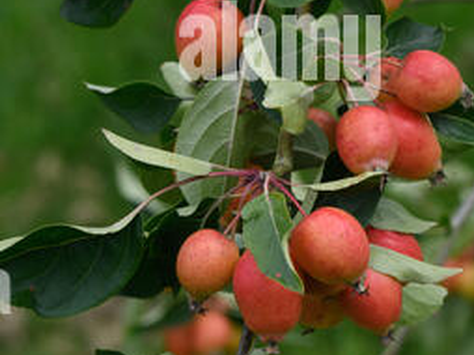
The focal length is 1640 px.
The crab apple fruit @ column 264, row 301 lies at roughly 25.7 inches from the camera.
